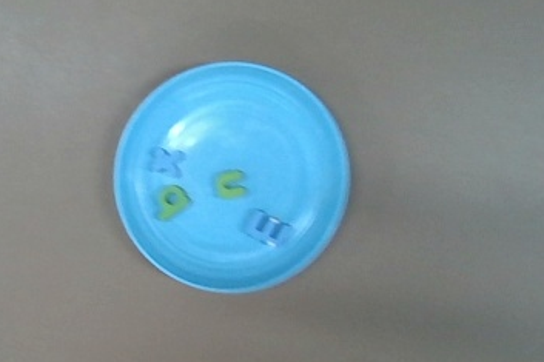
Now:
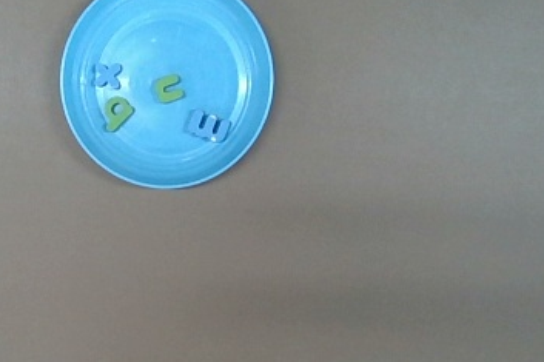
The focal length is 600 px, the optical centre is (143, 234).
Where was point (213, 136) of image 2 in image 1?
[271, 240]
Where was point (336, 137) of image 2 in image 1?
[405, 260]
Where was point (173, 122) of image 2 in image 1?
[230, 220]
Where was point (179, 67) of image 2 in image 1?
[245, 163]
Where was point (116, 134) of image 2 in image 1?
[167, 224]
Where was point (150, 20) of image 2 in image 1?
[220, 110]
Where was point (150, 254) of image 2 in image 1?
[184, 352]
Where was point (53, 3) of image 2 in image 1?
[119, 77]
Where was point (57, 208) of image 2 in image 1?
[94, 290]
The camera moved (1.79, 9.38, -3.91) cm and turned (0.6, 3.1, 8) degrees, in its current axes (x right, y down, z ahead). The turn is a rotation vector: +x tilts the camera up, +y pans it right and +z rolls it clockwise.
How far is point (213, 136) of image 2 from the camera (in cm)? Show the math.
Match in image 1: (271, 240)
Lens distortion: small
Without the rotation = (271, 240) rotated by (-0.6, -3.1, -8) degrees = (238, 231)
Shift in y = 231 - 136 = 95 px
Pixels from centre = 231 - 234 = -3 px
Depth = (focal length · move down - pixels from centre · move ahead) / shift = (600 · 9.38 - (-3) · (-3.91)) / 95 = (5628 - 11.73) / 95 = 5616.27 / 95 = 59.1 cm
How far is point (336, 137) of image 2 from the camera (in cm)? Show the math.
Match in image 1: (405, 260)
Lens distortion: small
Without the rotation = (405, 260) rotated by (-0.6, -3.1, -8) degrees = (369, 232)
Shift in y = 232 - 137 = 95 px
Pixels from centre = 232 - 234 = -2 px
Depth = (focal length · move down - pixels from centre · move ahead) / shift = (600 · 9.38 - (-2) · (-3.91)) / 95 = (5628 - 7.82) / 95 = 5620.18 / 95 = 59.2 cm
